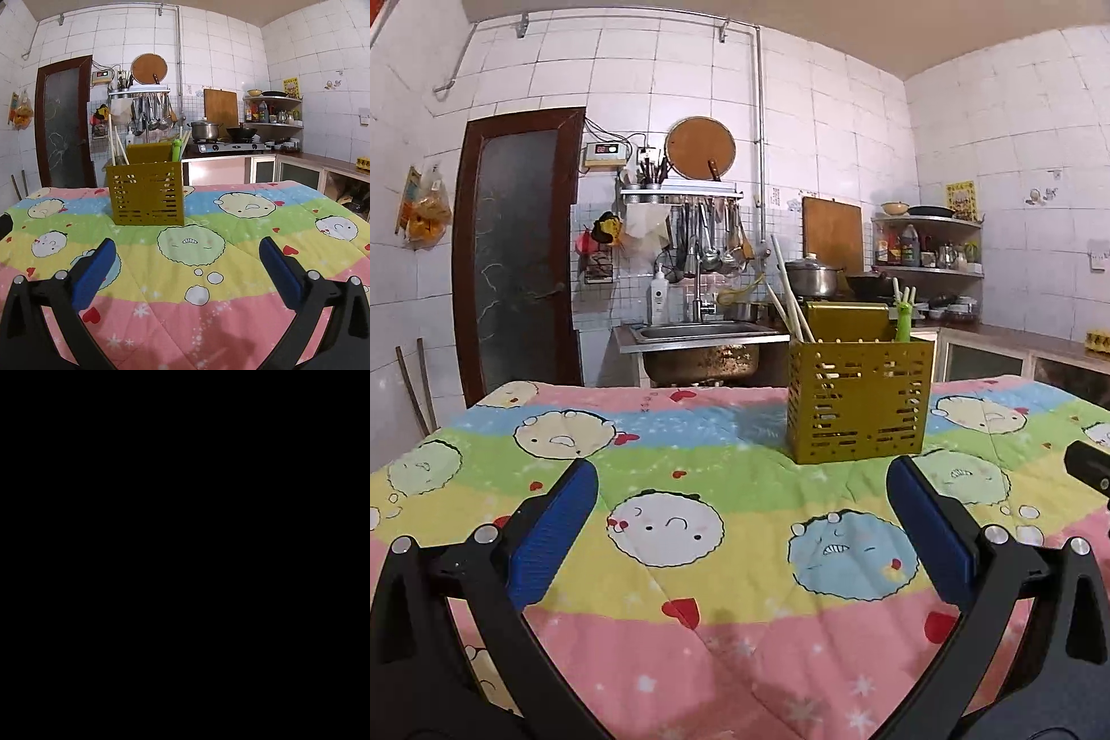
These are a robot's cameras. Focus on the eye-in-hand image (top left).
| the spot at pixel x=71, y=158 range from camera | 1.5m |
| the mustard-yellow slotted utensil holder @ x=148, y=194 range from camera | 0.3m |
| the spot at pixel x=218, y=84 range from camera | 1.8m |
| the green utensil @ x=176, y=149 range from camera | 0.4m |
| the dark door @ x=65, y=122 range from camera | 1.4m |
